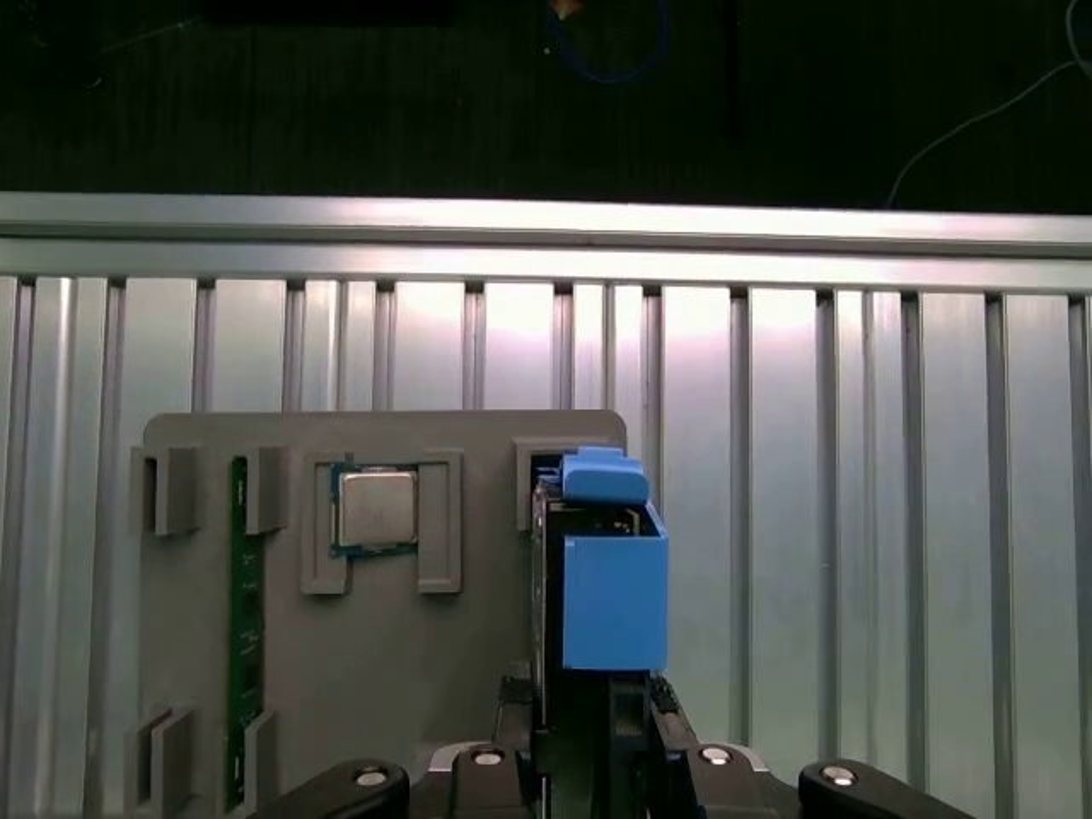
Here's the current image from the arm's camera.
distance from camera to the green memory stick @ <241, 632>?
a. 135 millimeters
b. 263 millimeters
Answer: b.
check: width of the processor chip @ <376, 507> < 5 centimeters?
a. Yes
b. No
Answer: a.
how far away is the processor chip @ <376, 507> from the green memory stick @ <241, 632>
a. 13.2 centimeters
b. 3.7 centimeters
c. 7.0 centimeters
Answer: c.
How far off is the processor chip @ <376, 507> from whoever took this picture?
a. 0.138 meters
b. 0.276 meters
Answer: b.
